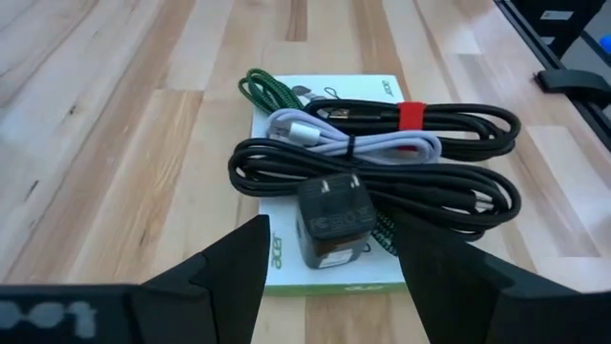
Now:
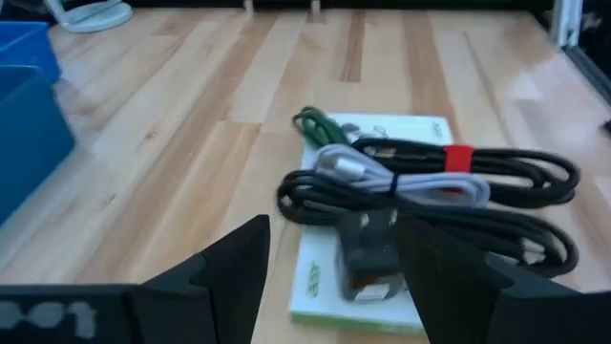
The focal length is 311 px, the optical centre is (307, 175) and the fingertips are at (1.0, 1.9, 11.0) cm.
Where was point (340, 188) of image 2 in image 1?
[296, 155]
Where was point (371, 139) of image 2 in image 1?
[323, 101]
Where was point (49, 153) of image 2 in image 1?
out of view
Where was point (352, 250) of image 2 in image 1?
[314, 219]
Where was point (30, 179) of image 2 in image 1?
out of view
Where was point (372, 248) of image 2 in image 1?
[335, 216]
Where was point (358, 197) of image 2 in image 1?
[315, 162]
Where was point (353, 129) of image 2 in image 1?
[304, 91]
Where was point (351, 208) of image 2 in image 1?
[309, 175]
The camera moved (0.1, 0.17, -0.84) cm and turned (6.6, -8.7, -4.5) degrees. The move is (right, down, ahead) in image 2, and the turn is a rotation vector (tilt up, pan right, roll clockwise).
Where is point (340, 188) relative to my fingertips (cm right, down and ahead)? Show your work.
Same point in image 1: (296, 155)
Lens distortion: small
Without the rotation = (296, 155) rotated by (-6.6, 8.7, 4.5) degrees = (344, 192)
Parallax in x = 344 − 340 = 4 px, too small to triangulate
Depth ≈ 17.6 cm
Right of the camera = (x − centre x) × depth / focal length = (340 − 307) × 17.6 / 311 = 1.9 cm
Down from the camera = (y − centre y) × depth / focal length = (188 − 175) × 17.6 / 311 = 0.7 cm
From the fingertips = (right, down, depth) − fingertips = (1.9, 0.7, 17.6) − (1.0, 1.9, 11.0) = (0.9, -1.2, 6.6) cm
Would the fingertips close on that exact spot? no
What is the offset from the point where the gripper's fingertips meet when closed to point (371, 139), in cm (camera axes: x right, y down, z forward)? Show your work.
Same point in image 1: (323, 101)
Lens distortion: small
Without the rotation = (323, 101) rotated by (-6.6, 8.7, 4.5) degrees = (375, 140)
Parallax in x = 375 − 371 = 4 px, too small to triangulate
Depth ≈ 21.8 cm
Right of the camera = (x − centre x) × depth / focal length = (371 − 307) × 21.8 / 311 = 4.5 cm
Down from the camera = (y − centre y) × depth / focal length = (139 − 175) × 21.8 / 311 = -2.5 cm
From the fingertips = (right, down, depth) − fingertips = (4.5, -2.5, 21.8) − (1.0, 1.9, 11.0) = (3.5, -4.4, 10.8) cm
Would the fingertips close on that exact spot? no
